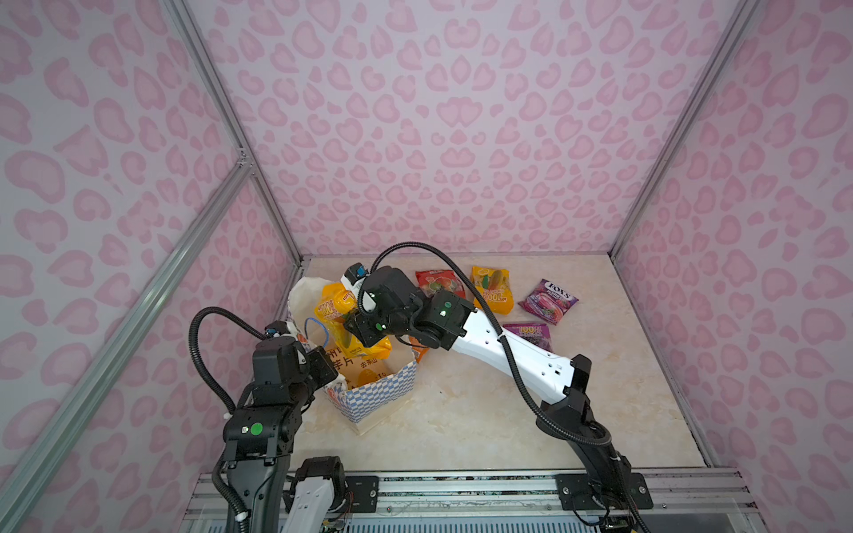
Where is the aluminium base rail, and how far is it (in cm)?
(517, 499), 74.5 cm
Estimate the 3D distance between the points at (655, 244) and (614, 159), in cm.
30.4
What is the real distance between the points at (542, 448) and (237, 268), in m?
0.936
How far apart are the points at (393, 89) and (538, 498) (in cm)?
104.0
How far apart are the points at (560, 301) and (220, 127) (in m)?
1.069
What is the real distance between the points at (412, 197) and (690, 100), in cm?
78.7
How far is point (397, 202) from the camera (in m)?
1.096
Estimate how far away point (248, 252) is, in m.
0.976
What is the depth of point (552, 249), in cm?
126.0
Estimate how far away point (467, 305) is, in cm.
52.3
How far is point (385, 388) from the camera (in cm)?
68.8
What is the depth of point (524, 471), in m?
0.788
